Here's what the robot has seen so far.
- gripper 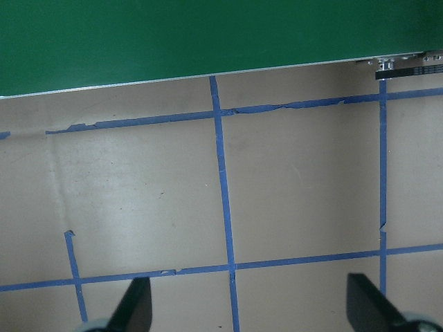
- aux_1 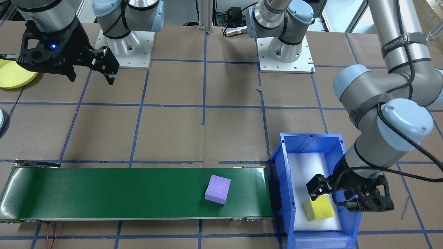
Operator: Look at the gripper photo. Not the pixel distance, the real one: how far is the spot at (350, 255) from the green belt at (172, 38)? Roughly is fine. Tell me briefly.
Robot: That's roughly 414 mm.
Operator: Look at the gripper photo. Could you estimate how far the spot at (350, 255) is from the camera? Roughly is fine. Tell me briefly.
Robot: It's about 509 mm away.
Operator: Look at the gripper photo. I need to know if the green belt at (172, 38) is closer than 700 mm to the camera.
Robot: Yes.
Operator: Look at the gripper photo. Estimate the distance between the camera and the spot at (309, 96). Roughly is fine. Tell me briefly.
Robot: It's about 465 mm away.
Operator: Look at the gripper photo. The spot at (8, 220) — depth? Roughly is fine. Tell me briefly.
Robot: Roughly 495 mm from the viewpoint.
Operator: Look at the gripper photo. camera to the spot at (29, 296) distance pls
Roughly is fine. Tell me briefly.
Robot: That's 518 mm.
